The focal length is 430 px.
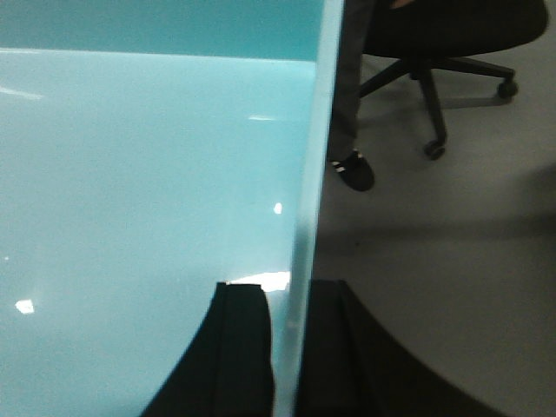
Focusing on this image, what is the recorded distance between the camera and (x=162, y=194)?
211 mm

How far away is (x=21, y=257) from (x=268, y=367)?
186 millimetres

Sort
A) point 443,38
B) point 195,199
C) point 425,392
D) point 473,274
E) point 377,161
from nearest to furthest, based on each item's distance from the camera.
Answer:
point 425,392 < point 195,199 < point 443,38 < point 473,274 < point 377,161

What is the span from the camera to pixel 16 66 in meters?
0.227

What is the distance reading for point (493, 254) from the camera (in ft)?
3.946

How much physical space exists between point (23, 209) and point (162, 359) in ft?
0.333

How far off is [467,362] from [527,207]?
20.63 inches

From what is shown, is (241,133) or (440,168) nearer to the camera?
(241,133)

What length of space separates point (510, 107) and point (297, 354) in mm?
1615

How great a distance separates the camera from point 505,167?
54.09 inches

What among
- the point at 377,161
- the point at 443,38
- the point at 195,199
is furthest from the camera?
the point at 377,161

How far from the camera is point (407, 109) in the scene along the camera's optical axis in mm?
1478

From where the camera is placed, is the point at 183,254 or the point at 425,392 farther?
the point at 183,254

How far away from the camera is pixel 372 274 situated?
48.36 inches

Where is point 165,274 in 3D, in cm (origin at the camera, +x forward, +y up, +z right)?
(21.5, -4.0, -5.4)

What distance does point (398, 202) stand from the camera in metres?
1.311

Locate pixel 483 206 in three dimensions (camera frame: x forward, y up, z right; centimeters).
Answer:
(127.8, -3.3, 61.8)

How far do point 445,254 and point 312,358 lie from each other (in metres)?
1.224

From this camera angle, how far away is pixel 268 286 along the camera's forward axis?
22.1cm

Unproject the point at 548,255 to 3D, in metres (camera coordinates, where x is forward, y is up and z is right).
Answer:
(1.075, -0.151, 0.682)

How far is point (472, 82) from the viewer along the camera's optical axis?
153.0 centimetres

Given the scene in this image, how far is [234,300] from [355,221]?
1267mm

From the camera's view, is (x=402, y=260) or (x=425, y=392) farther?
(x=402, y=260)
